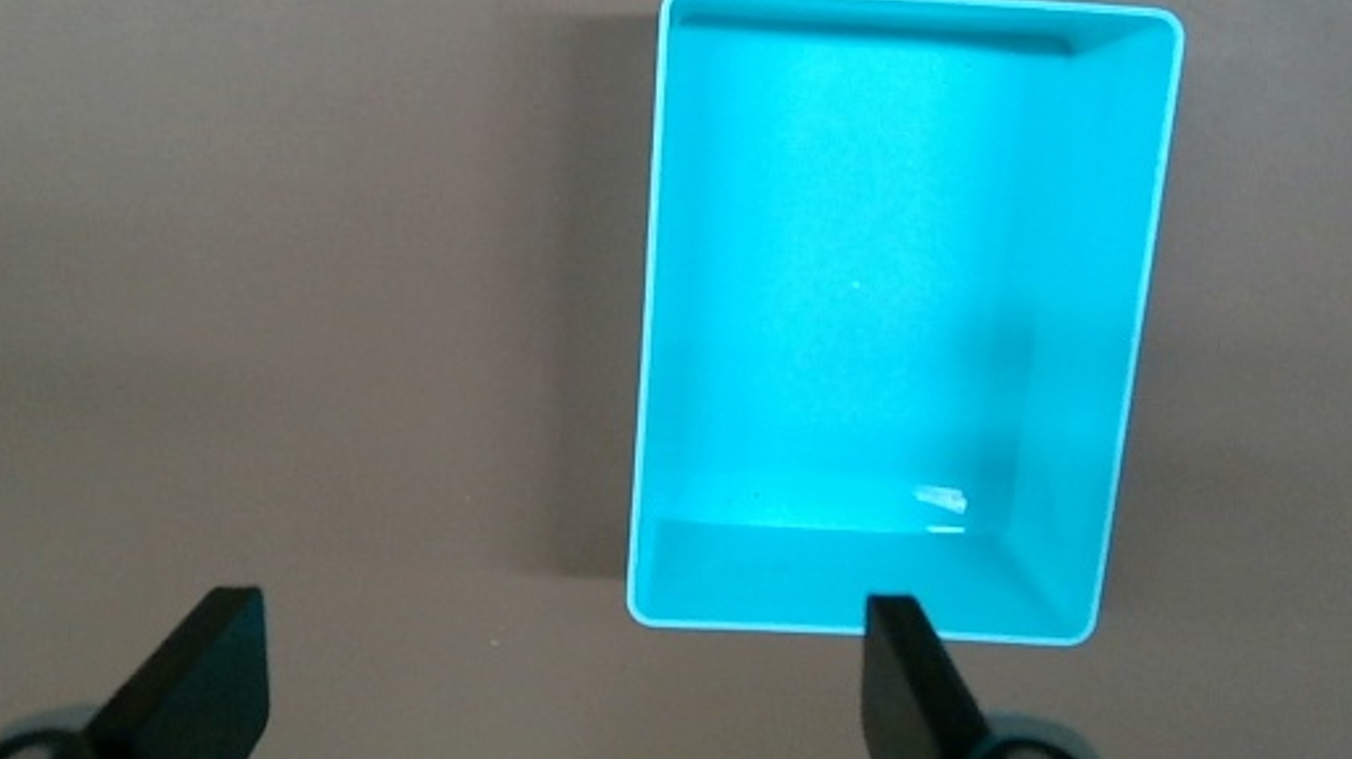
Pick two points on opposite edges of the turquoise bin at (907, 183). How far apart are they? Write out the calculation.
True size ≈ 25.8 cm
Edge pixels: (646, 301), (1138, 329)
Size in the image = √((1138 − 646)² + (329 − 301)²) = 493 px
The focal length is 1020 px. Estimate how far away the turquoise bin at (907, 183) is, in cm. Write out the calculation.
Depth = focal length × true size / size in the image = 1020 × 25.8 / 493 = 53.4 cm
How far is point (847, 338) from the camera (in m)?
0.595
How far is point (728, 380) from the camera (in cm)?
60.0
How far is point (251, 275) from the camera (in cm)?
59.0
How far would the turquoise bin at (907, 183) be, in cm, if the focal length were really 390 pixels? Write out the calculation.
Depth = focal length × true size / size in the image = 390 × 25.8 / 493 = 20.4 cm
